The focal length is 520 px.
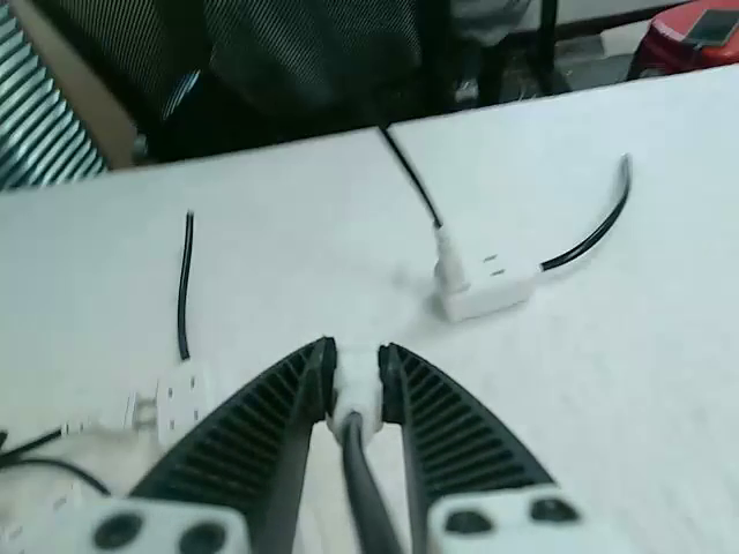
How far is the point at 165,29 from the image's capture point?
21.93 inches

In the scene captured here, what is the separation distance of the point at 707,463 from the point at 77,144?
3.109ft

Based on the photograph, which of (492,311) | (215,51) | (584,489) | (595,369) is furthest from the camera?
(215,51)

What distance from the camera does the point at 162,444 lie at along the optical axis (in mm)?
242

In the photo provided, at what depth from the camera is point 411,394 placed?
0.110 m

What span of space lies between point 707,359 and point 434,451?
200 mm

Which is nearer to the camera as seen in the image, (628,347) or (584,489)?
(584,489)

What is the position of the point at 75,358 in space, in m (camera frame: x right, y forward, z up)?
(-0.187, 0.318, -0.049)

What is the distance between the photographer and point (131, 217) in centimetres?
40.9

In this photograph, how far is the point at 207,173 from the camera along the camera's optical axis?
431mm

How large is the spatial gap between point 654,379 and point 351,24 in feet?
1.526

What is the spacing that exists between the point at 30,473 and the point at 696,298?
13.78 inches

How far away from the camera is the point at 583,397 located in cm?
23.7

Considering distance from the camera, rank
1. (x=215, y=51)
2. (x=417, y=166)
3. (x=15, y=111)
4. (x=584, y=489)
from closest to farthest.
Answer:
(x=584, y=489) → (x=417, y=166) → (x=215, y=51) → (x=15, y=111)

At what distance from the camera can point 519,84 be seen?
153.3 cm

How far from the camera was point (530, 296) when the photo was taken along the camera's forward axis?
0.906ft

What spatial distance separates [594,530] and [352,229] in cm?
29.1

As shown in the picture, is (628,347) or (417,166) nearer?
(628,347)

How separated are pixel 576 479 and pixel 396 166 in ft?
0.815

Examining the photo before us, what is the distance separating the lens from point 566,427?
0.753ft

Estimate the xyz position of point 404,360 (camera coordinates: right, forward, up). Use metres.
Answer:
(0.005, 0.125, -0.020)

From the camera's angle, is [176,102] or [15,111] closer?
[176,102]

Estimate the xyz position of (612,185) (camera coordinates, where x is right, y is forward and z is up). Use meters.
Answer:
(0.144, 0.327, 0.058)
